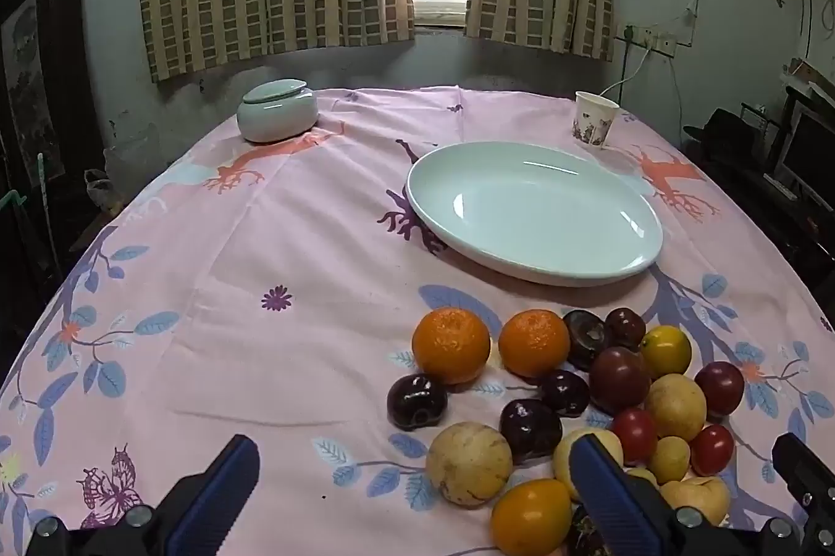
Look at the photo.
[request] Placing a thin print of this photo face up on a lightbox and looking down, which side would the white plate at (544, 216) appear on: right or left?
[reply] right
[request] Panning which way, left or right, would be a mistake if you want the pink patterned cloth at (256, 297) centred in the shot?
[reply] right
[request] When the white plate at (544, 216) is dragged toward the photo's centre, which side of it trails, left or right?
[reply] right
